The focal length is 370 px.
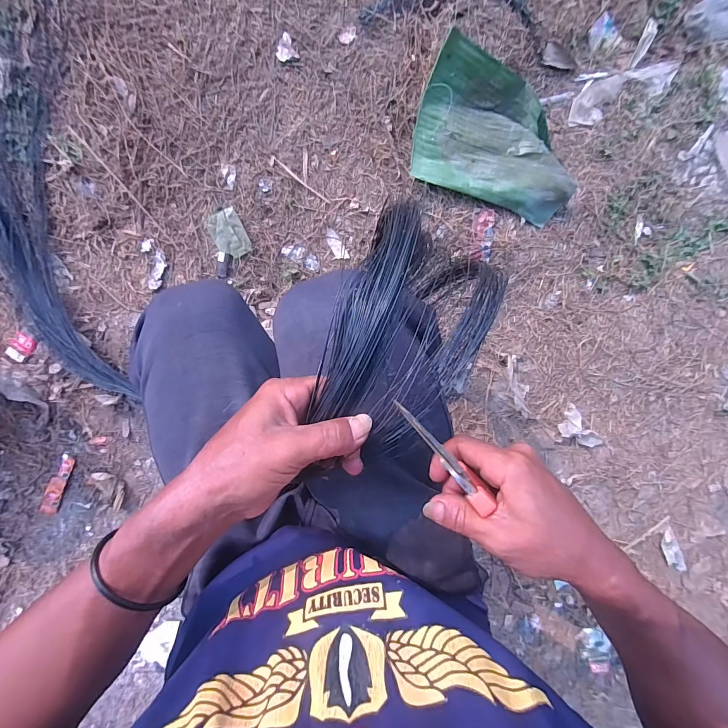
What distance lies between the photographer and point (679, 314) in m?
0.679

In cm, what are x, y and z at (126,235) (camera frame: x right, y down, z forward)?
(-39.4, -21.4, 60.6)

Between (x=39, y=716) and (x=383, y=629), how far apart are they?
214 millimetres

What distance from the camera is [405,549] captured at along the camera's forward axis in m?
0.342

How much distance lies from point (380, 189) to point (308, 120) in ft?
0.506

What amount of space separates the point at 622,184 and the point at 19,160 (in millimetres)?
1004

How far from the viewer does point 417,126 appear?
593 millimetres

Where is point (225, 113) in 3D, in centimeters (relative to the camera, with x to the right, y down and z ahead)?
(-21.8, -39.5, 57.6)

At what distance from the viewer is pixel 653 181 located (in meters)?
0.654

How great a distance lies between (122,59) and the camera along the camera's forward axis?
548 millimetres

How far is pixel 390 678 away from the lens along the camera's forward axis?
0.692 ft

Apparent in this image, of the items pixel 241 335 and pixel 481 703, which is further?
pixel 241 335

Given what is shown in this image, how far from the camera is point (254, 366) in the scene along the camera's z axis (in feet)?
1.335

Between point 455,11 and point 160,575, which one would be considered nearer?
point 160,575

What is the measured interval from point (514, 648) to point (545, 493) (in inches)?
28.98

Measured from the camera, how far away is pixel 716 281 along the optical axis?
681 mm

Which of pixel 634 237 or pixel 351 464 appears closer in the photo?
pixel 351 464

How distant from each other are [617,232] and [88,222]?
915 millimetres

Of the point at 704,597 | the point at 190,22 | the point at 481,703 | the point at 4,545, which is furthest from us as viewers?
the point at 704,597

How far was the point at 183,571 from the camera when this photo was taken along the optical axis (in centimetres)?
24.9

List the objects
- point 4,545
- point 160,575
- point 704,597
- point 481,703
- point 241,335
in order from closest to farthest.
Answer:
point 481,703, point 160,575, point 241,335, point 4,545, point 704,597

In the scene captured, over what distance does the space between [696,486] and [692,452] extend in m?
0.069

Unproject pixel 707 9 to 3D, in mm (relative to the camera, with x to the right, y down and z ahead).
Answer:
(600, -620, 638)
